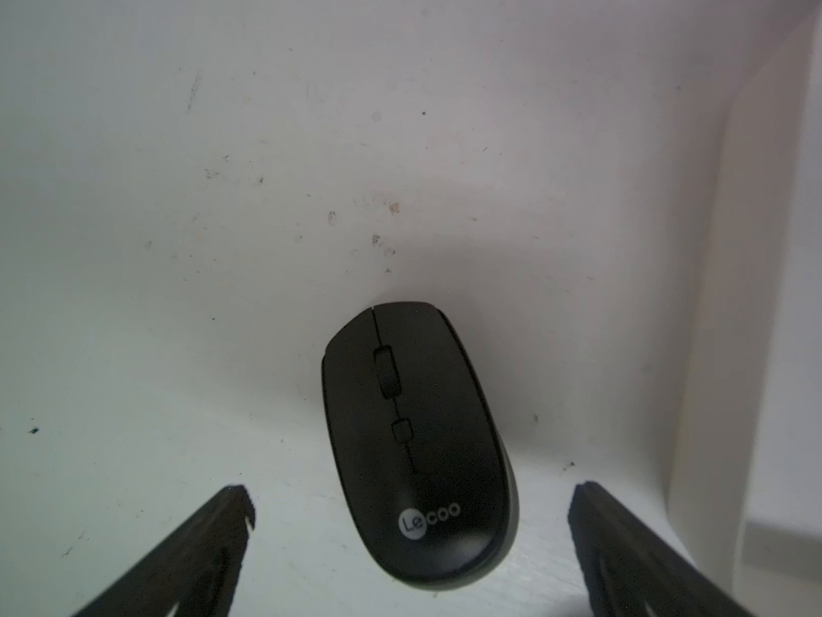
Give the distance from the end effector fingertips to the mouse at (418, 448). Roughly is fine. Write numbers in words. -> two centimetres
